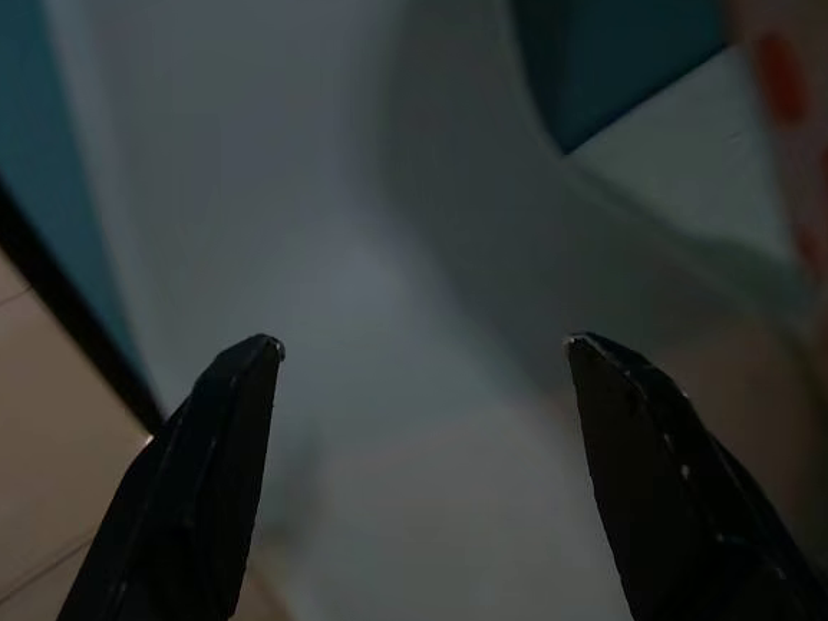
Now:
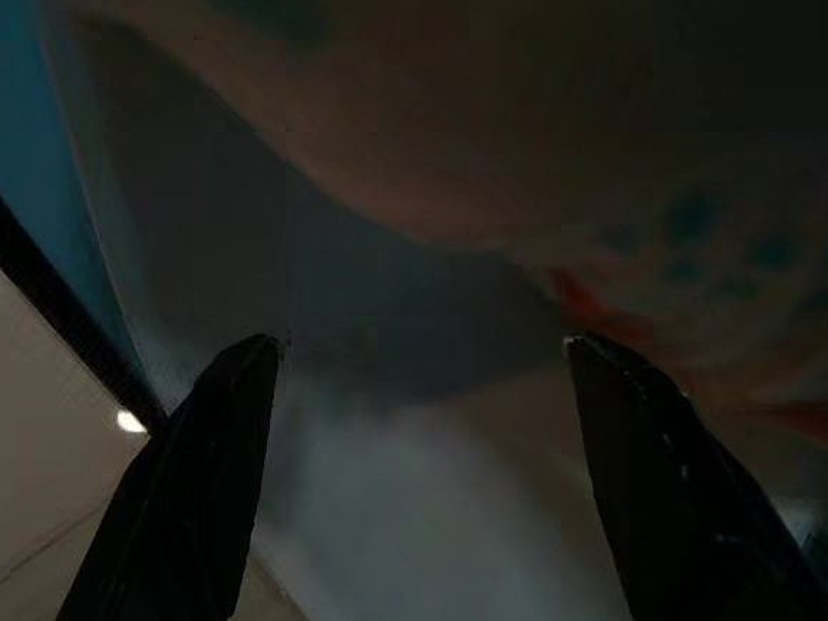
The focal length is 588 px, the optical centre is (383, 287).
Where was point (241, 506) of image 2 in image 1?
on the gripper
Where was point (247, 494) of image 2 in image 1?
on the gripper
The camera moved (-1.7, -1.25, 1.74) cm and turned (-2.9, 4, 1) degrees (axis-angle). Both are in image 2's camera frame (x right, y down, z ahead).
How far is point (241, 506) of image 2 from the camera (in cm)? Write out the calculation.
Same point in image 1: it moves with the camera, so can't triangulate
Estimated depth ~ 9.1 cm
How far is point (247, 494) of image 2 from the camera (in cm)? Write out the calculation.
Same point in image 1: it moves with the camera, so can't triangulate
Estimated depth ~ 9.6 cm
